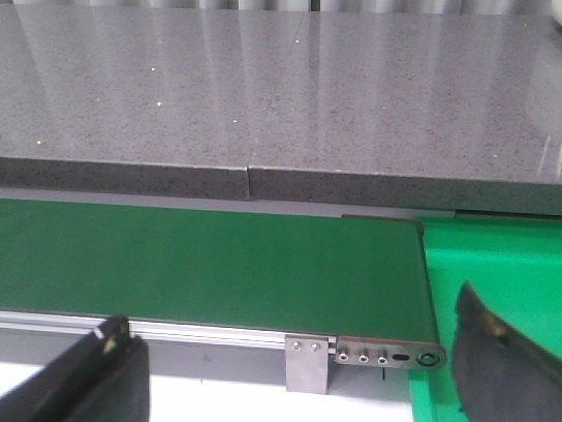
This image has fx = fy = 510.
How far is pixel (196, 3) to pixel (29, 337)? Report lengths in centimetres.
~84.7 cm

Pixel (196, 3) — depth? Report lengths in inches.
~43.6 in

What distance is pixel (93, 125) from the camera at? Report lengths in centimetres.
~62.7 cm

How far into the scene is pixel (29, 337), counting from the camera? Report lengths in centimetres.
~48.1 cm

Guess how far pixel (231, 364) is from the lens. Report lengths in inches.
~17.8 in

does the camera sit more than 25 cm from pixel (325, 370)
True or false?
True

